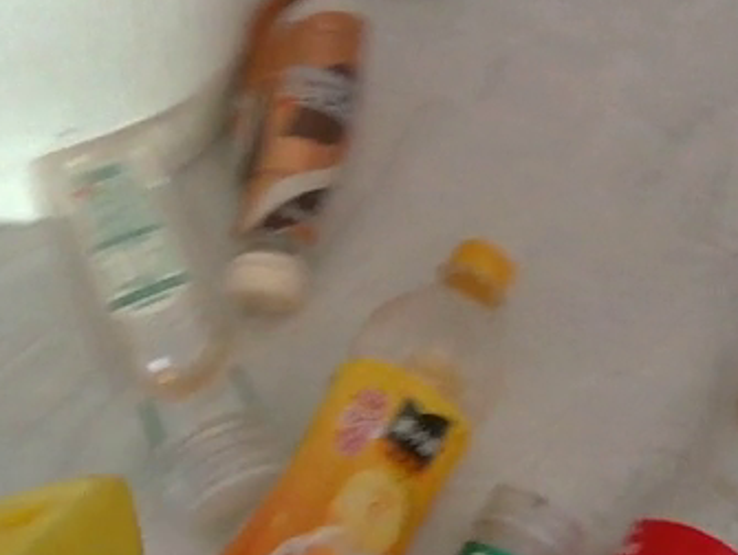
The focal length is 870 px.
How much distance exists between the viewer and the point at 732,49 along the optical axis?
0.51 m

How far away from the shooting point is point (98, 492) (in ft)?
0.30

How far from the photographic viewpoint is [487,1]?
517 mm

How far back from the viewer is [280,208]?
395 mm

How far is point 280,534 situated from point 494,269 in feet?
0.47

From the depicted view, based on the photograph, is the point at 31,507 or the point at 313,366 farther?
the point at 313,366

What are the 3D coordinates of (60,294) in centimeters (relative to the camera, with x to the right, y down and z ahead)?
(-13.9, 0.7, 41.3)

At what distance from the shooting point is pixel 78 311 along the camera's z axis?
1.341 ft

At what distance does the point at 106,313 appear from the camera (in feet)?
1.14

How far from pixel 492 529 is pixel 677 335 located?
0.15 m

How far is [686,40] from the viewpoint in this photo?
510 millimetres

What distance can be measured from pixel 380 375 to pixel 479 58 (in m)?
0.24

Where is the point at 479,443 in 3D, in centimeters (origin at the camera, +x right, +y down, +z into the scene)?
(4.9, 7.2, 38.5)

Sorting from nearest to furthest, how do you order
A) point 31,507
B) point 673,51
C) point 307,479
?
point 31,507 < point 307,479 < point 673,51

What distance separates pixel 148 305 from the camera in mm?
347

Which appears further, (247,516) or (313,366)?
(313,366)

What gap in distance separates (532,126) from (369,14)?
0.399 feet

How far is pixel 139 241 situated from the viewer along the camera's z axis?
1.182 feet

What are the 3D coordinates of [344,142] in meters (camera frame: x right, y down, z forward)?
(-0.011, -0.066, 0.417)

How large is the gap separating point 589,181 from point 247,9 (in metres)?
0.20

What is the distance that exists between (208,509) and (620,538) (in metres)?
0.17

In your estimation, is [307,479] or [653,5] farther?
[653,5]

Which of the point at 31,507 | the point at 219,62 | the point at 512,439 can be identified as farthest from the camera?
the point at 219,62
